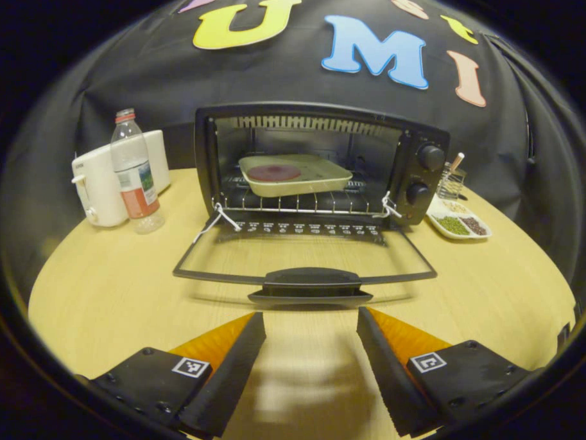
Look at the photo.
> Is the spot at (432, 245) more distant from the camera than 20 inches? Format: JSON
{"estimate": false}
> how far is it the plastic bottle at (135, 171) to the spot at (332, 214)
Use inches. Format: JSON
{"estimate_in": 12.7}
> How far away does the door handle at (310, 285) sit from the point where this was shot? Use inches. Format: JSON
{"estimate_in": 6.7}
